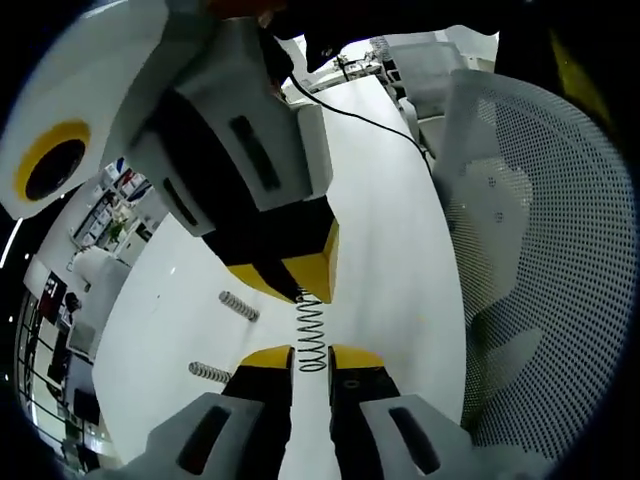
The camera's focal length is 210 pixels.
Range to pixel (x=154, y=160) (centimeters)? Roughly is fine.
7

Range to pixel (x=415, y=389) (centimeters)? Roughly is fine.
13

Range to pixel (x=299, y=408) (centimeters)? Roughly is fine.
16

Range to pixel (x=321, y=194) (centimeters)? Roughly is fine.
7

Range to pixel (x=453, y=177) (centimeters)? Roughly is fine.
22

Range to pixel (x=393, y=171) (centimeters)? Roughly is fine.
31

